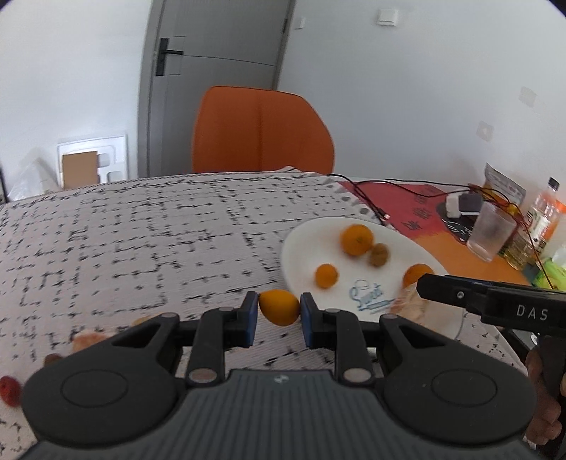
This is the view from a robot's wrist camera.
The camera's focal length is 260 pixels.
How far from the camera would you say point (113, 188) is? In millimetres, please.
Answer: 362 millimetres, roughly.
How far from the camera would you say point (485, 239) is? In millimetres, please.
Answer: 402 millimetres, roughly.
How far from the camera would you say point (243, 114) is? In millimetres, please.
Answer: 685 millimetres, roughly.
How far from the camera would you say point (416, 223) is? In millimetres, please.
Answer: 482 millimetres, roughly.
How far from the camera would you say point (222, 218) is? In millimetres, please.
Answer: 342 millimetres, roughly.
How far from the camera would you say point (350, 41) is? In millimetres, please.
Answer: 966 millimetres, roughly.
